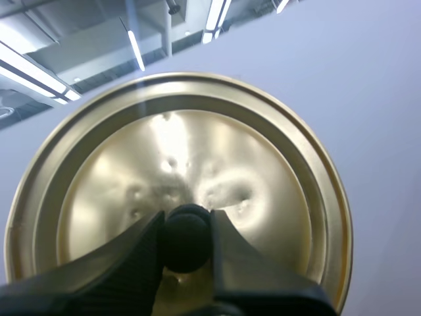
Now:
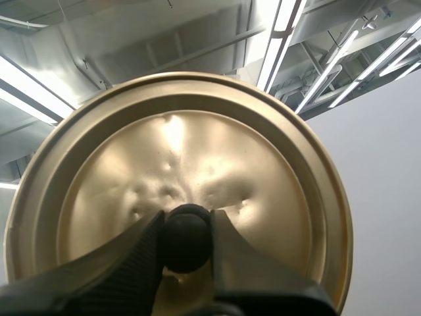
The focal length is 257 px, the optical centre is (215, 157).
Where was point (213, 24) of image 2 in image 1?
out of view
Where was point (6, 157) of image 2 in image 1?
out of view
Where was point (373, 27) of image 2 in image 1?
out of view
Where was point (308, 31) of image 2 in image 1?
out of view
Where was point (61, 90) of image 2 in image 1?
out of view
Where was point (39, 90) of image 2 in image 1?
out of view
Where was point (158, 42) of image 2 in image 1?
out of view
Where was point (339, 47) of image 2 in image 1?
out of view
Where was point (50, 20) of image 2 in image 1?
out of view
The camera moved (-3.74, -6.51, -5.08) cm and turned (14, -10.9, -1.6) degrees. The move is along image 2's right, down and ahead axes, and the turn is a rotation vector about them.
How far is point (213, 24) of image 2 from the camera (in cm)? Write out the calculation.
In image 1: out of view, so can't triangulate
Estimated depth ≈ 218.5 cm
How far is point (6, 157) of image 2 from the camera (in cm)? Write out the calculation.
In image 1: out of view, so can't triangulate
Estimated depth ≈ 284.8 cm
